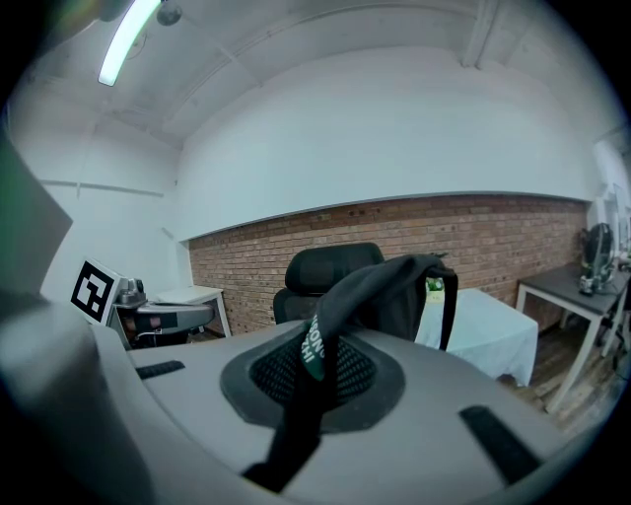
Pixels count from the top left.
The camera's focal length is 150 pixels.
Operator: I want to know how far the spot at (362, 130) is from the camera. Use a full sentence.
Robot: The spot at (362, 130) sits 81.7 cm from the camera.
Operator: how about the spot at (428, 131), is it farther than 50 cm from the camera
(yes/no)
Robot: Yes
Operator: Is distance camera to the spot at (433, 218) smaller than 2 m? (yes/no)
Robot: Yes
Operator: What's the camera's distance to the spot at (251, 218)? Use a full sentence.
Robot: The spot at (251, 218) has a depth from the camera of 116.2 cm.
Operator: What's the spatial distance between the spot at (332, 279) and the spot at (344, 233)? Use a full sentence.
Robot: Between the spot at (332, 279) and the spot at (344, 233), the distance is 63.4 cm.
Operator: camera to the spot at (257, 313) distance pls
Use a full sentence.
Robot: Measured from the camera, the spot at (257, 313) is 139.0 cm away.
